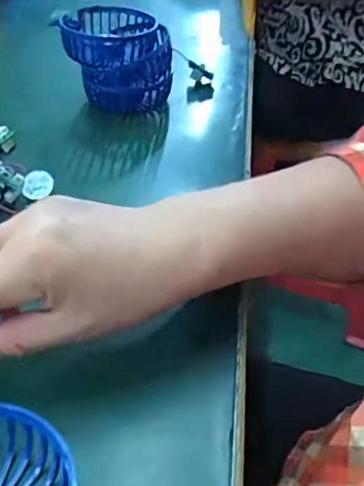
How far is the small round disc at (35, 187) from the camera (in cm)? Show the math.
Opposite edges: (22, 185), (54, 185)
Real size ≈ 2.4 cm
Apparent size = 54 − 22 = 32 px
Focal length ≈ 530 px
Depth = focal length × real size / apparent size = 530 × 2.4 / 32 = 39.8 cm
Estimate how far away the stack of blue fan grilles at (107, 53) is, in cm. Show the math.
Opposite edges: (63, 49), (172, 49)
Real size ≈ 10.4 cm
Apparent size = 172 − 63 = 109 px
Depth = focal length × real size / apparent size = 530 × 10.4 / 109 = 50.6 cm
